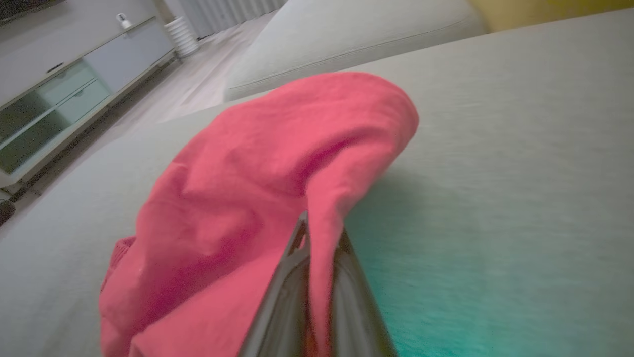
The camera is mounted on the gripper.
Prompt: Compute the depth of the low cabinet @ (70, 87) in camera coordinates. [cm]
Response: 176.5

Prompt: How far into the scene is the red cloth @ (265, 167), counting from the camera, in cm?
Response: 11.0

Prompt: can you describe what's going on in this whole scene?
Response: a gripper is pinching a crumpled pinkish-red cloth over a pale grey-green upholstered surface that looks like a sofa. behind it there's a cushion, and off to the upper left you can see a light floor and a low cabinet against the wall.

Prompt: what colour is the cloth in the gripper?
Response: it's a pinkish red.

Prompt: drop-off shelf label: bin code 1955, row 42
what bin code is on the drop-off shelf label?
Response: the bin code is 1955.

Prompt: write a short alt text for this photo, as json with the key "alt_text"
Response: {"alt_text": "a gripper holding a piece of fabric above a pale upholstered surface, with a room in the background"}

